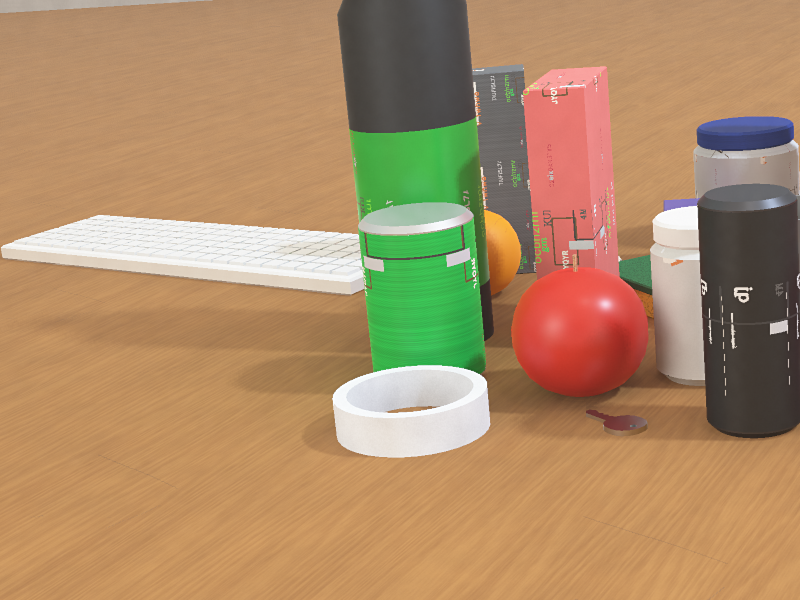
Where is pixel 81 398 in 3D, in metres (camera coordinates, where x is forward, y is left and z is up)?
(1.016, 0.215, -0.067)

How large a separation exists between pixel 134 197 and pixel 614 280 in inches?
36.11

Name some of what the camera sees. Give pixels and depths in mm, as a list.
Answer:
- can (422,287): 934 mm

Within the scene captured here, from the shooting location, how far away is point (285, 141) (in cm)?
199.1

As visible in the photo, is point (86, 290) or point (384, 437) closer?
point (384, 437)

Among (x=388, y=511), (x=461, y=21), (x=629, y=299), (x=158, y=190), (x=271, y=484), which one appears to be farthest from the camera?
(x=158, y=190)

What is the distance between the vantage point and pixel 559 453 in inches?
32.98

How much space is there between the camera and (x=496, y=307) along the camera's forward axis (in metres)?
1.132

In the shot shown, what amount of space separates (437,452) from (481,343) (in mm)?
131

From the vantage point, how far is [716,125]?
123.2 cm

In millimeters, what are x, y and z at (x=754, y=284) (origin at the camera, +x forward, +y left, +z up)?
(803, -189, 8)

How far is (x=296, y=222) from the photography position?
1.494 m

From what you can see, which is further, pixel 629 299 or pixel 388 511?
pixel 629 299

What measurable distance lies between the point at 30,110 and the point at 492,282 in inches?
64.66

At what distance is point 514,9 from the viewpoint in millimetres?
3565

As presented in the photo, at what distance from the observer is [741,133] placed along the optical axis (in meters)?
1.191

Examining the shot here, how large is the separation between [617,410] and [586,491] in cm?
12.1

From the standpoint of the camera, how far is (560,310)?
2.910 feet
